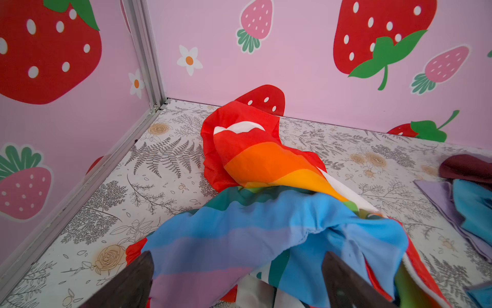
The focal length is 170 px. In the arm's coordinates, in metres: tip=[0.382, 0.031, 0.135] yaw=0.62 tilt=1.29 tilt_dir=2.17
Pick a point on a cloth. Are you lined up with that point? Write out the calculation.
Cloth: at (438, 190)
Where the gripper would land if lowered vertically: (230, 304)
Gap right in the picture ≈ 0.358 m
Gap up in the picture ≈ 0.146 m
Picture right, in the arm's axes = (cos(yaw), sin(yaw)) = (cos(0.62), sin(0.62)) = (0.814, 0.581)
Picture up, in the arm's axes = (-sin(yaw), cos(yaw)) = (-0.581, 0.814)
Move = gap right × picture right + gap up × picture up = 0.358 × (0.814, 0.581) + 0.146 × (-0.581, 0.814) = (0.207, 0.327) m
Goal = tip + move = (0.382, 0.031) + (0.207, 0.327) = (0.589, 0.358) m
Distance to move = √(0.207² + 0.327²) = 0.387 m
Lined up (within 0.02 m)? 0.387 ≥ 0.02, so no
